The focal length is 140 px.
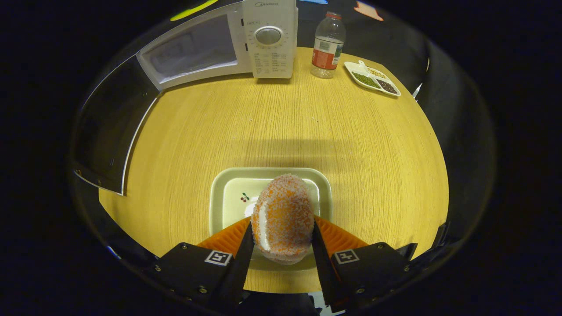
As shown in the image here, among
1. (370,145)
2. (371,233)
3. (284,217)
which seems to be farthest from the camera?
(370,145)

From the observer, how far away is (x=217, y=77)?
0.277 metres

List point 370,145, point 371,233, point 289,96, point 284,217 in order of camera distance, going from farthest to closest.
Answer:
point 289,96, point 370,145, point 371,233, point 284,217

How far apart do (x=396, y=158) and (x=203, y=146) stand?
0.337 metres

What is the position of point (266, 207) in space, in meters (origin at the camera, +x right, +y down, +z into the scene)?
(-0.012, 0.042, 0.108)

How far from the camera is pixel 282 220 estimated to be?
10.3 centimetres

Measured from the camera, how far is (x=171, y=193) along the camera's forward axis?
177 millimetres

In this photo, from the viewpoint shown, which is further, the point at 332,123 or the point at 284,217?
the point at 332,123

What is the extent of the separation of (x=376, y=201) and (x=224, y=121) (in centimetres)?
28.8

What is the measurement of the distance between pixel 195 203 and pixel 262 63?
0.290 m

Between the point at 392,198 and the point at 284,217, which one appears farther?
the point at 392,198

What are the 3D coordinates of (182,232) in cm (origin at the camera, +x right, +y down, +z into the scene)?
(-15.6, 12.7, 15.4)

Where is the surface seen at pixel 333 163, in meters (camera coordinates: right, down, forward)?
(0.073, 0.003, 0.190)

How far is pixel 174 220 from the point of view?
6.35 inches

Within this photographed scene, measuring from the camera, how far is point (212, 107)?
0.776ft

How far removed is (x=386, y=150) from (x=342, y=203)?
0.135 meters

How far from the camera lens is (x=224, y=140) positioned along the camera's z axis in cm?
20.8

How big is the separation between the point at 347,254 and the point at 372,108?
29.6 centimetres

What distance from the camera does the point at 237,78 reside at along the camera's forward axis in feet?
0.877

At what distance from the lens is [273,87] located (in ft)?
0.821

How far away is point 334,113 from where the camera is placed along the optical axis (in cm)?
22.3

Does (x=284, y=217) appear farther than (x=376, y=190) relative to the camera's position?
No

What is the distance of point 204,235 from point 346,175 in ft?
0.747
